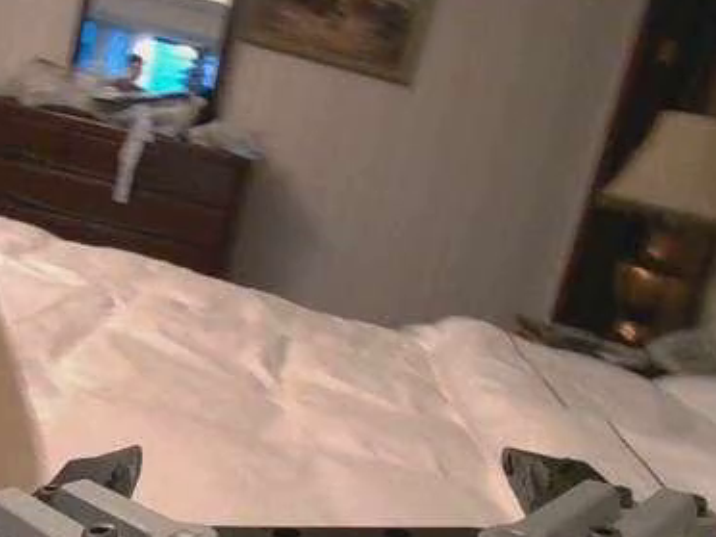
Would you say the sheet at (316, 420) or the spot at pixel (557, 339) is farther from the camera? spot at pixel (557, 339)
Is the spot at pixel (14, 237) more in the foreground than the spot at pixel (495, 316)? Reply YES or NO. YES
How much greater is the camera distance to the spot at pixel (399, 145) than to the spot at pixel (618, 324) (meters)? 1.15
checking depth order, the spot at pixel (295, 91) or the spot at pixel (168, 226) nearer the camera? spot at pixel (168, 226)
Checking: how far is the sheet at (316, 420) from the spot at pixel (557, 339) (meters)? 1.50
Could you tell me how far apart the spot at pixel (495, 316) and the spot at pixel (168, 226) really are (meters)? 1.70
